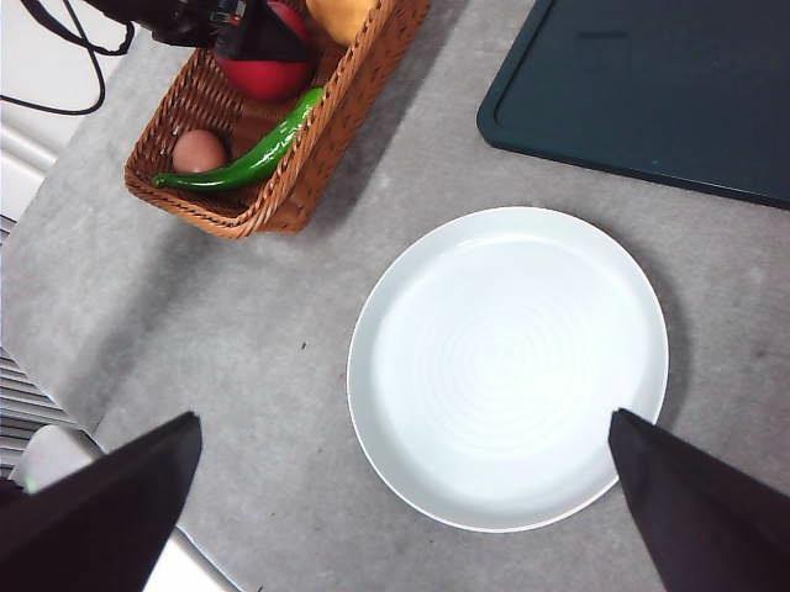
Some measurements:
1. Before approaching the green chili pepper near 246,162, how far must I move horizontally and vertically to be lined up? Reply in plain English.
Centering the claw on the green chili pepper near 246,162 means moving it 127 mm left and 9 mm up.
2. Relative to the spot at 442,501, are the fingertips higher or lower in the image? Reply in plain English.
The fingertips are higher in the image.
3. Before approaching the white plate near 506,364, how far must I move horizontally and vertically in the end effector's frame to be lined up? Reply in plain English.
To line the gripper up with the white plate near 506,364 in its own frame, it should move 58 mm right and 81 mm down.
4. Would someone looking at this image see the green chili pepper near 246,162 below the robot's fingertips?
No.
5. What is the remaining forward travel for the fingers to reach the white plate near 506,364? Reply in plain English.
In the pointing direction, the distance still to close between the jaws and the white plate near 506,364 is 179 mm.
